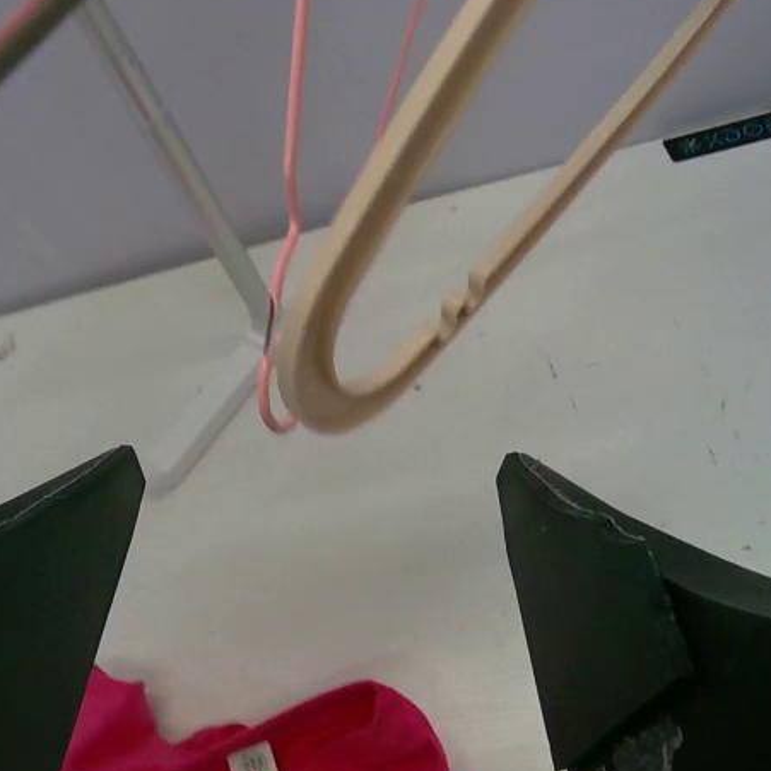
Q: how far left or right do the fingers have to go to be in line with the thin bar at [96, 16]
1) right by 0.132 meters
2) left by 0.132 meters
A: 2) left by 0.132 meters
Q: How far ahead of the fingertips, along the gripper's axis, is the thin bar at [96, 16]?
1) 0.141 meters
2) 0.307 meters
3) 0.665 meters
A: 2) 0.307 meters
